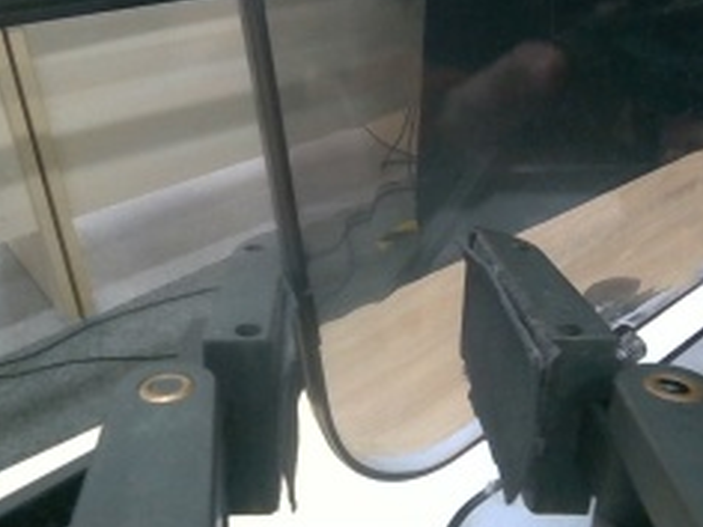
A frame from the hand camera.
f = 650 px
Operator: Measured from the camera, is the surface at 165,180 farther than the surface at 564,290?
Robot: Yep
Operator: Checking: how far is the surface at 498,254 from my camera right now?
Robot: 3.8 inches
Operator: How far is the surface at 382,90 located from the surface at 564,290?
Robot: 1.5 inches
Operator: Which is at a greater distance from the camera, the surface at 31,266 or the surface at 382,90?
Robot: The surface at 31,266
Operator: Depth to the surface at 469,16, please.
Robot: 4.1 inches
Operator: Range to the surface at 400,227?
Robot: 4.2 inches
